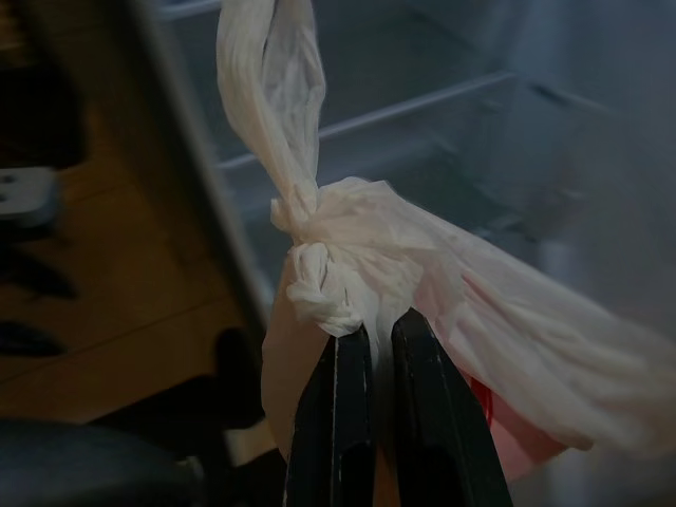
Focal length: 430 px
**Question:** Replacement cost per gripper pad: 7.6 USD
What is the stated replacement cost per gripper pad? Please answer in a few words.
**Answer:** 7.6 USD per pad

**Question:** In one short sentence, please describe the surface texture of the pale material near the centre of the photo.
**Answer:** The material is thin, wrinkled and slightly translucent.

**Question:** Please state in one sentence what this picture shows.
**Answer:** The picture shows a dark two-fingered gripper at a knotted whitish plastic bag, with a blurred brown floor to the left and pale, shelf-like surfaces behind.

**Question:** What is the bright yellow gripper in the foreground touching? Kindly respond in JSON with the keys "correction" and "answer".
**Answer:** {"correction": "The gripper is black, not bright yellow.", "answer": "It is touching a whitish plastic bag."}

**Question:** Which one is more distant from the lens: the surface at (315, 382) or the surface at (447, 274)?
**Answer:** The surface at (447, 274)

**Question:** Can you tell if the surface at (357, 287) is closer to the camera than the surface at (473, 295)? True or false?
**Answer:** True

**Question:** How far away from the viewer does the bag near (359, 254) sit?
**Answer:** 10.7 cm

**Question:** How far is the bag near (359, 254) away from the surface at (473, 295)?
**Answer:** 4.2 cm

